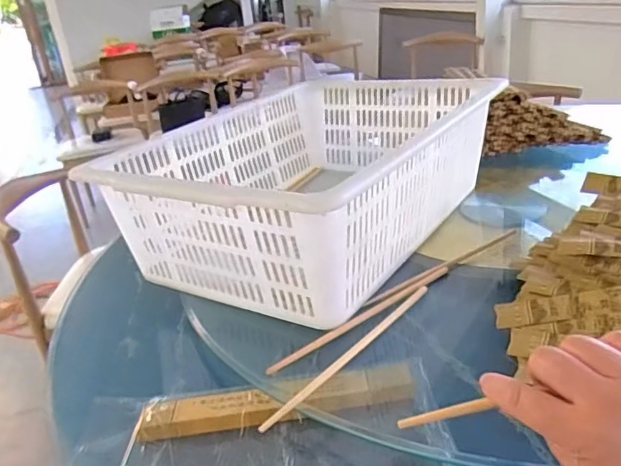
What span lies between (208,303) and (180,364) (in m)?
0.087

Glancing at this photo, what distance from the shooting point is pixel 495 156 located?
3.037ft

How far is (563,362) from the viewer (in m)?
0.304

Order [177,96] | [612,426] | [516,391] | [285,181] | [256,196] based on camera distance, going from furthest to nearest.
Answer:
1. [177,96]
2. [285,181]
3. [256,196]
4. [516,391]
5. [612,426]

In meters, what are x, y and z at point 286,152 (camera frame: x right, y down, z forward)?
(-0.040, -0.135, 0.907)

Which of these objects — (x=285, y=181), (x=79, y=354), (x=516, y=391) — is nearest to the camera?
(x=516, y=391)

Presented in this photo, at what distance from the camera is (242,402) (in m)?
0.506

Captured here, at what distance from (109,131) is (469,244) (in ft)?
6.257

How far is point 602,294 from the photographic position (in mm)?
488

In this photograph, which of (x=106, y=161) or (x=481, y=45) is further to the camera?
(x=481, y=45)

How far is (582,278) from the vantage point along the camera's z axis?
20.47 inches

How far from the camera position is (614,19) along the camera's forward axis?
182.8 centimetres

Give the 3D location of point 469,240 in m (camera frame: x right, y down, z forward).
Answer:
(0.209, 0.010, 0.709)

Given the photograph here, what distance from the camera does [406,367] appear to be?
19.99 inches

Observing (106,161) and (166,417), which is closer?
(166,417)

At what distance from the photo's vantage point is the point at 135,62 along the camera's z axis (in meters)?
2.469

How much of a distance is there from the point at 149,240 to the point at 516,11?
6.570ft

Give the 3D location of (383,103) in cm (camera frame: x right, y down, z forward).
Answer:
(11.8, -20.8, 87.1)

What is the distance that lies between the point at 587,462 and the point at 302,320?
317 mm

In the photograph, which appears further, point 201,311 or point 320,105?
point 320,105

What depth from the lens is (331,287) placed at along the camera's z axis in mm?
530

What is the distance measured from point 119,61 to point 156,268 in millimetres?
1994

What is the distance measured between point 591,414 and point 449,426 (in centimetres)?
16.9
